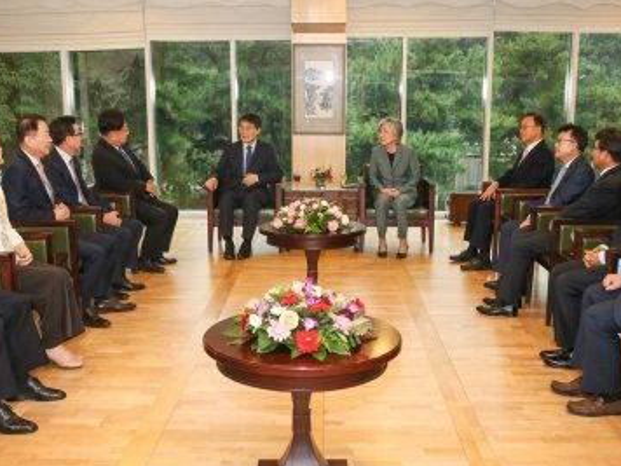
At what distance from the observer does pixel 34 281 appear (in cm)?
483

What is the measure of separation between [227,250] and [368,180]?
1713 mm

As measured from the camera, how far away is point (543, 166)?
7.61 m

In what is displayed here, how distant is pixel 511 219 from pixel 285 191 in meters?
2.45

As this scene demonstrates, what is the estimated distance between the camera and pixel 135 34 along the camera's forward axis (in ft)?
34.0

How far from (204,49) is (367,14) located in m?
2.15

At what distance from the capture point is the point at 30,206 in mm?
5790

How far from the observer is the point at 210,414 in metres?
4.22

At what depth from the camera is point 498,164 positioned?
11.1 meters

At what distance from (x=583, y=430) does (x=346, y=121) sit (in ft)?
22.5

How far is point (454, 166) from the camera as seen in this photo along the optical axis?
11095mm

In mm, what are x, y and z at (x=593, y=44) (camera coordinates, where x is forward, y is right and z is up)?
(10729, 3660, 2424)

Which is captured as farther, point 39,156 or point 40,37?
point 40,37

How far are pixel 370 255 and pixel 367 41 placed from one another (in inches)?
140

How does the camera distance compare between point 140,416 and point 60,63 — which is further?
point 60,63

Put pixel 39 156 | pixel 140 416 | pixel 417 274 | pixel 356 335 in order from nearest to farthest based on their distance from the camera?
pixel 356 335
pixel 140 416
pixel 39 156
pixel 417 274

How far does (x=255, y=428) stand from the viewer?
4.04 meters

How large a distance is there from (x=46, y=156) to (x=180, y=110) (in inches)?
179

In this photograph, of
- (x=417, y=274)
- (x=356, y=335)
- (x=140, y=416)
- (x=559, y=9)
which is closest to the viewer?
(x=356, y=335)

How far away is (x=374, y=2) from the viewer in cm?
1024

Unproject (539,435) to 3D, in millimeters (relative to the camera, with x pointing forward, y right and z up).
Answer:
(3979, 1136, -1003)

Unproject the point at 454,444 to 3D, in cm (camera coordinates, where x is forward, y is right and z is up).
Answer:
(387, 70, -102)
